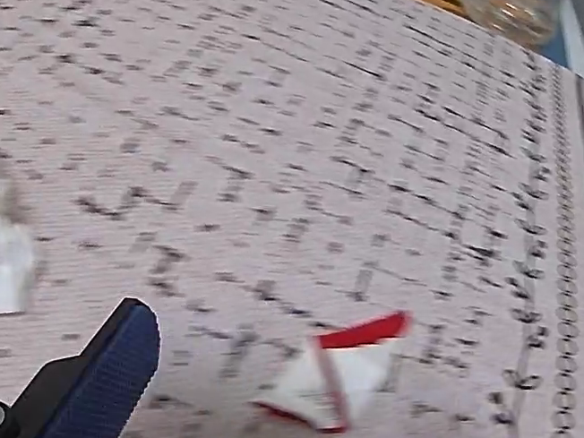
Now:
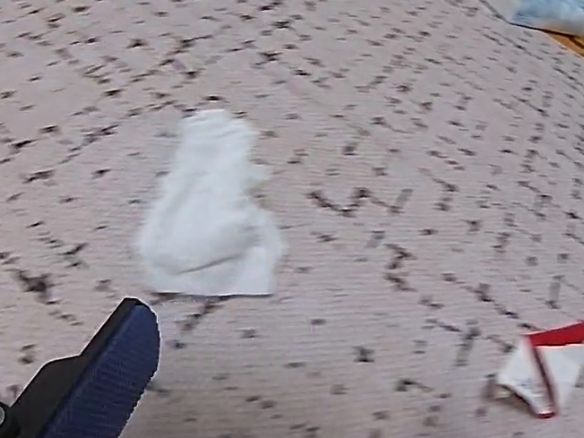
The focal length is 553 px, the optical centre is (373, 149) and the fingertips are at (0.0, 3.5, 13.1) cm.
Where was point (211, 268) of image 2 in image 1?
out of view
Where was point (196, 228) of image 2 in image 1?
out of view
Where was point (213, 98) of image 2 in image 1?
out of view
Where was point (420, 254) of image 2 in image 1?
[195, 254]
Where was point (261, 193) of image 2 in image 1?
[19, 207]
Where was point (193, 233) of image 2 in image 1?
out of view
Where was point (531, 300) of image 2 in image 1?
[330, 294]
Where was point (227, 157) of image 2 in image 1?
out of view
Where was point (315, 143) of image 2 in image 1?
[93, 145]
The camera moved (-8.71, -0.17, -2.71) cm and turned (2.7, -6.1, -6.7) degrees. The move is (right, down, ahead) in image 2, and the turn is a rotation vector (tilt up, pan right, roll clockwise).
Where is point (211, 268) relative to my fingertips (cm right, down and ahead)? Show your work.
Match in image 1: out of view, so can't triangulate
Depth by eye ≈ 21.2 cm
Right of the camera ≈ -6.5 cm
Down from the camera ≈ 4.8 cm
From the fingertips = (right, down, depth) - fingertips = (-6.5, 4.8, 21.2) - (0.0, 3.5, 13.1) = (-6.5, 1.3, 8.1) cm
Between the fingers? no
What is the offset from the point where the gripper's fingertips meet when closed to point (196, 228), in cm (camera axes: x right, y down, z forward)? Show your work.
Match in image 1: out of view, so can't triangulate
Depth by eye ≈ 20.3 cm
Right of the camera ≈ -6.8 cm
Down from the camera ≈ 3.0 cm
From the fingertips = (right, down, depth) - fingertips = (-6.8, 3.0, 20.3) - (0.0, 3.5, 13.1) = (-6.8, -0.5, 7.2) cm
Between the fingers? no
